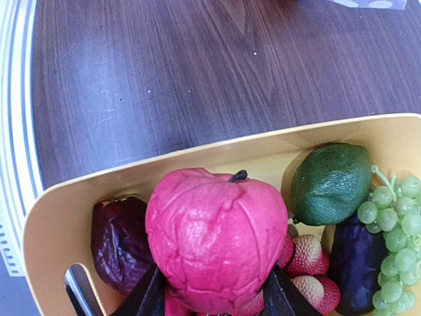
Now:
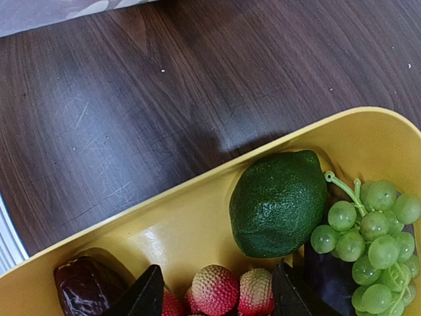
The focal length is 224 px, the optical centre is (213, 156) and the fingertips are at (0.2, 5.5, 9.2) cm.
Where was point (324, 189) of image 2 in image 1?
[370, 176]
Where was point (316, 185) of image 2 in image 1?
[368, 170]
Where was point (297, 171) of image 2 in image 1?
[359, 155]
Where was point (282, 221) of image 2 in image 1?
[346, 188]
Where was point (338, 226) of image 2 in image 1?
[380, 202]
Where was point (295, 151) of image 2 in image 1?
[353, 144]
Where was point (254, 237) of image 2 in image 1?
[320, 200]
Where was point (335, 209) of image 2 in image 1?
[380, 190]
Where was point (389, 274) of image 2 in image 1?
[413, 241]
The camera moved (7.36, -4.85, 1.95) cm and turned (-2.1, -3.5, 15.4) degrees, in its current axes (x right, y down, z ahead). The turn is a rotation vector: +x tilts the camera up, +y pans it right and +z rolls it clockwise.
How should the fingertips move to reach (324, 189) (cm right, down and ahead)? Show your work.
Match in image 1: (370, 176)
Lens distortion: too large to triangulate
Depth by eye ≈ 13.1 cm
Right of the camera ≈ 7.1 cm
Down from the camera ≈ 2.1 cm
Offset = (right, down, depth) - fingertips = (7.1, 2.1, 13.1) - (0.2, 5.5, 9.2) = (6.9, -3.4, 3.9) cm
Would closing now pinch that exact spot? no
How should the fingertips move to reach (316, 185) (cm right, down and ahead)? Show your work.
Match in image 1: (368, 170)
Lens distortion: too large to triangulate
Depth by eye ≈ 12.8 cm
Right of the camera ≈ 6.4 cm
Down from the camera ≈ 1.8 cm
Offset = (right, down, depth) - fingertips = (6.4, 1.8, 12.8) - (0.2, 5.5, 9.2) = (6.2, -3.7, 3.6) cm
Would closing now pinch that exact spot? no
